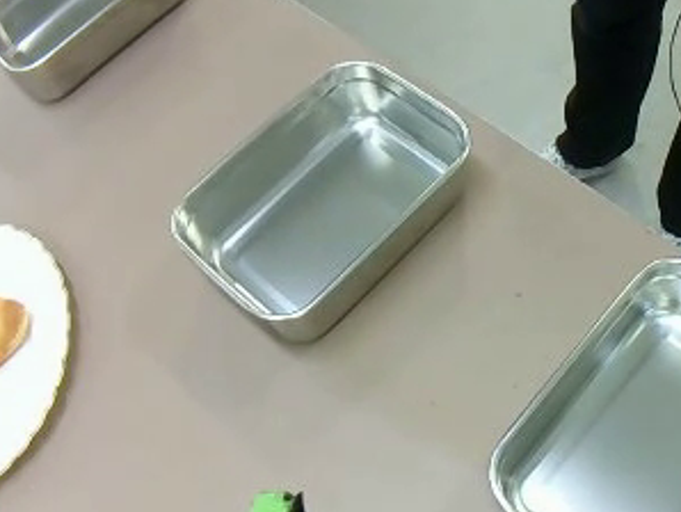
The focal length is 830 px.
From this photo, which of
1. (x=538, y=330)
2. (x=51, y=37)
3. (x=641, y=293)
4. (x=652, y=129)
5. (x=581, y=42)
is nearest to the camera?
(x=641, y=293)

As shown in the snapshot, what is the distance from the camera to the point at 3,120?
70.0 cm

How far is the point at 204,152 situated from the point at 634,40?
0.868m

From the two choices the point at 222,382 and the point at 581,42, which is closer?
the point at 222,382

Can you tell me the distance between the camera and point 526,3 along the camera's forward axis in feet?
6.158

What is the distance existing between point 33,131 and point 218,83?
0.567 feet

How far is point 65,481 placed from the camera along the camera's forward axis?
0.521m

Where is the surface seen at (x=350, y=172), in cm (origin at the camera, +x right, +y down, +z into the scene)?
(0.7, -6.0, 59.1)

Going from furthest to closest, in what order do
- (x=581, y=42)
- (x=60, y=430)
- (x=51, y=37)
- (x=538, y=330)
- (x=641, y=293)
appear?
(x=581, y=42) → (x=51, y=37) → (x=60, y=430) → (x=538, y=330) → (x=641, y=293)

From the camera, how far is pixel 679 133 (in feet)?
4.045

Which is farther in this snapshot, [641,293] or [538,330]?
[538,330]

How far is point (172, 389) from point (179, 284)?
0.256 ft

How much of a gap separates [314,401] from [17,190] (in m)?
0.325

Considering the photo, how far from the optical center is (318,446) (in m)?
0.499

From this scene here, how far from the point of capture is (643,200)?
1.546 m

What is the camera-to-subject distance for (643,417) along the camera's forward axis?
0.465 meters

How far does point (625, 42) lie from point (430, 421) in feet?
3.116

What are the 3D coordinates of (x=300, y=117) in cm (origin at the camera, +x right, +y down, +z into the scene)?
(-2.9, -9.6, 57.3)

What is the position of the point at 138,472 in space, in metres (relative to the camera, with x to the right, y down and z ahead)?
(-0.135, 0.137, 0.514)

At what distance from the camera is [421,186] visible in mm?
573

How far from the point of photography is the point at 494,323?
0.515m

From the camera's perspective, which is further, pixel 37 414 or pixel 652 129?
pixel 652 129
